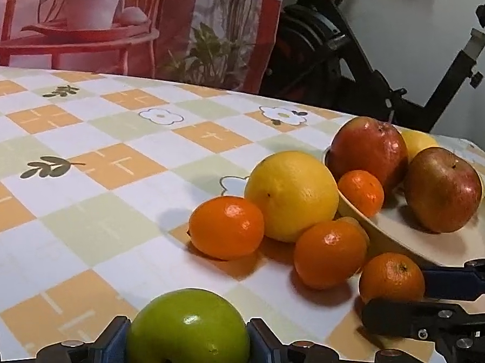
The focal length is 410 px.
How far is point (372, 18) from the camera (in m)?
1.29
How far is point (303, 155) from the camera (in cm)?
23.6
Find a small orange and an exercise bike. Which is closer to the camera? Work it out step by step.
Small orange: at (226, 228), depth ~ 20.9 cm
Exercise bike: at (316, 38), depth ~ 121.0 cm
Compare the depths: 20.9 < 121.0
Closer: small orange
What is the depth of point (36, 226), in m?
0.22
